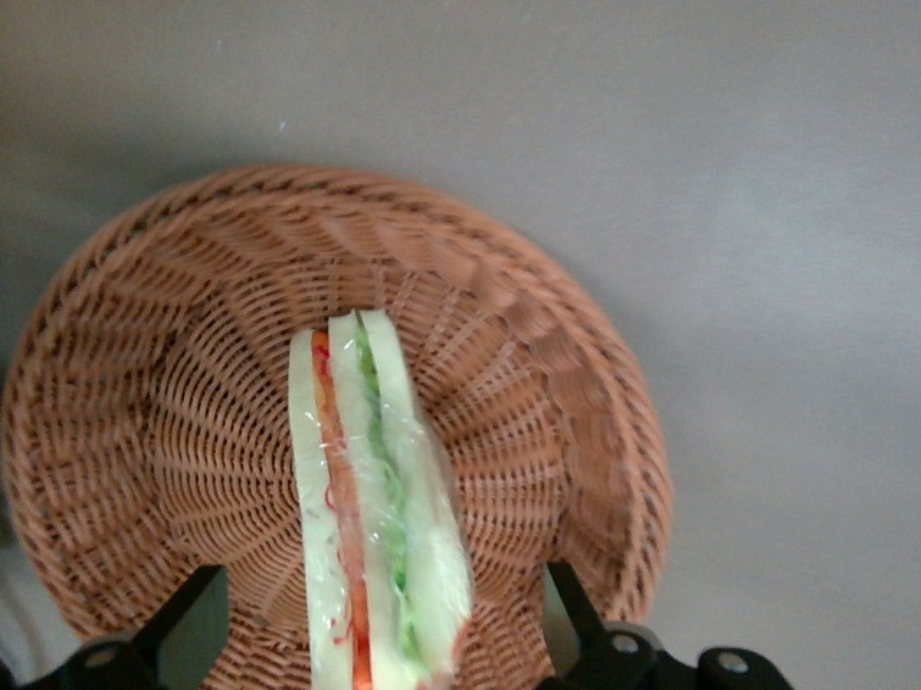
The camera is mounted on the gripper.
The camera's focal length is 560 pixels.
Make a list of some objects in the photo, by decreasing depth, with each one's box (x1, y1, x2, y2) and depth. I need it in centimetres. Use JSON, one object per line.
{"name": "brown wicker basket", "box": [3, 165, 671, 690], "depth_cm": 28.5}
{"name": "wrapped sandwich", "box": [289, 310, 472, 690], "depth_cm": 18.0}

